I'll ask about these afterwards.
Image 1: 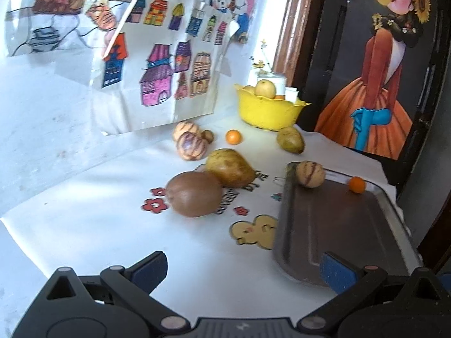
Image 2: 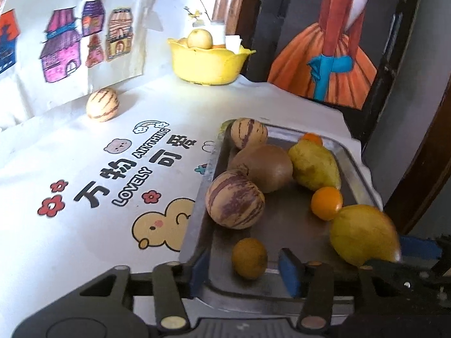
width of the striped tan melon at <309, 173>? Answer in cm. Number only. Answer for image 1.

4.9

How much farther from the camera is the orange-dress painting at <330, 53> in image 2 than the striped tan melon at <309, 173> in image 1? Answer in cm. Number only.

47.3

